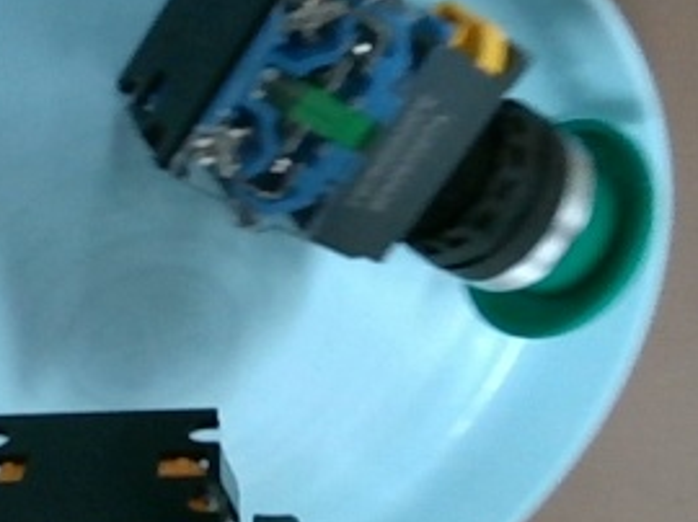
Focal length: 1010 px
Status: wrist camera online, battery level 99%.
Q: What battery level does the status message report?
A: The status message reports a battery level of 99%.
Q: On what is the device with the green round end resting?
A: The device with the green round end is resting on a light blue plate.
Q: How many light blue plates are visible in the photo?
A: One light blue plate is visible in the photo.
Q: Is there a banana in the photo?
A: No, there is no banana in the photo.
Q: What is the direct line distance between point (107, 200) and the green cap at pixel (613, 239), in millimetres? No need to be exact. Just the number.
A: 79
